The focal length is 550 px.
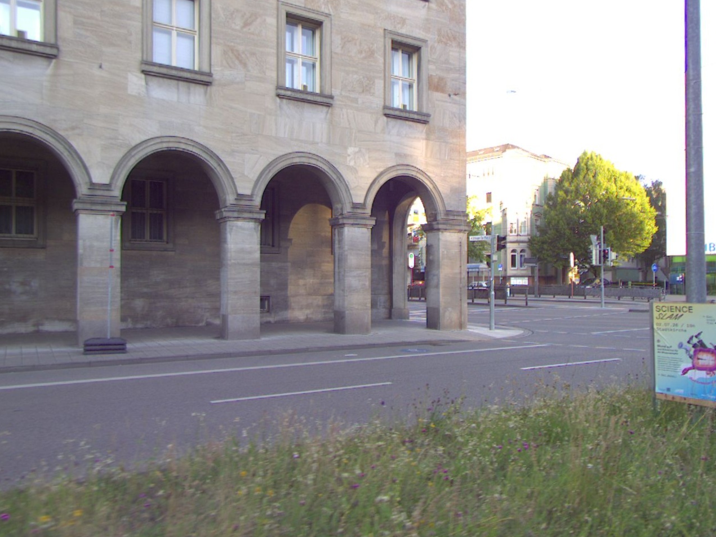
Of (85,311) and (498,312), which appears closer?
(85,311)

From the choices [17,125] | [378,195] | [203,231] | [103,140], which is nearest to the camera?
[17,125]

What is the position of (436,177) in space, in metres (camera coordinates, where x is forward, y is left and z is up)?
(18.41, -2.56, 2.89)

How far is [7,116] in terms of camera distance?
11793 millimetres

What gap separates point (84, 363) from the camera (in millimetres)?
11050

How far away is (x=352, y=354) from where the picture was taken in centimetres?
1226

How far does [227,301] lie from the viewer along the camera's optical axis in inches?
572

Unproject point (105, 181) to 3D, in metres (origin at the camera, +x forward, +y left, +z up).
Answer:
(12.90, 5.99, 1.99)

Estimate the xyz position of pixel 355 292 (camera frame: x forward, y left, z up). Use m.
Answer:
(16.68, 0.08, -0.67)

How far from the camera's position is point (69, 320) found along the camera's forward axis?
50.9ft

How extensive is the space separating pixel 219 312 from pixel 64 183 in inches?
229

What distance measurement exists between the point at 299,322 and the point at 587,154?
55.2 metres

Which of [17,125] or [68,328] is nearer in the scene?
[17,125]

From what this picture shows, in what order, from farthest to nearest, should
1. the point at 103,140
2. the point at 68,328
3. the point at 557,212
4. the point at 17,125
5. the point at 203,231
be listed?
the point at 557,212 → the point at 203,231 → the point at 68,328 → the point at 103,140 → the point at 17,125

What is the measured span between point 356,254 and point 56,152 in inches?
331

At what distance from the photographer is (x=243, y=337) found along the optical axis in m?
14.3

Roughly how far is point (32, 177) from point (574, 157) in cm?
5874

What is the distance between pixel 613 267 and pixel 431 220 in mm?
67543

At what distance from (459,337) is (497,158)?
56.3 m

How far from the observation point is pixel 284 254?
19.2 metres

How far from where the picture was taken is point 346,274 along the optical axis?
16491 millimetres

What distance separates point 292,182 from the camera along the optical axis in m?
19.4

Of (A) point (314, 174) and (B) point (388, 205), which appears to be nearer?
(A) point (314, 174)
